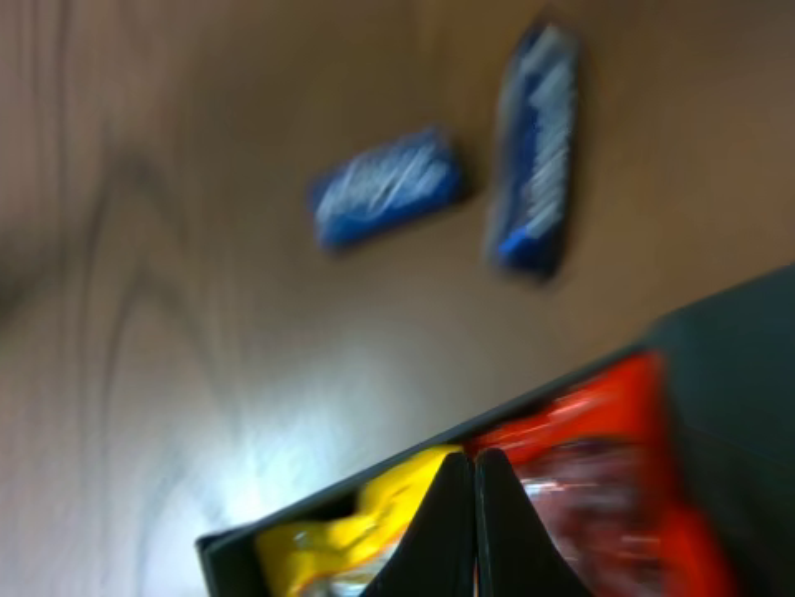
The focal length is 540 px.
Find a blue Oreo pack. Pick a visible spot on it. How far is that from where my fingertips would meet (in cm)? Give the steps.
Where the fingertips would meet: pixel (466, 493), depth ≈ 9.5 cm
Blue Oreo pack: pixel (396, 183), depth ≈ 28.2 cm
Ahead = object depth − fingertip depth = 28.2 − 9.5 = 18.7 cm
Right of the fingertips ≈ -3.7 cm
Down from the fingertips ≈ -9.4 cm
Total distance = √(ahead² + right² + down²) = √(18.7² + (-3.7)² + (-9.4)²) = 21.3 cm
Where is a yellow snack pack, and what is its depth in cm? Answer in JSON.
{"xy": [323, 558], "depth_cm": 21.2}
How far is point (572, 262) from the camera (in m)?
0.28
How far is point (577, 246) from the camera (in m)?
0.28
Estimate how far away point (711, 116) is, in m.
0.29
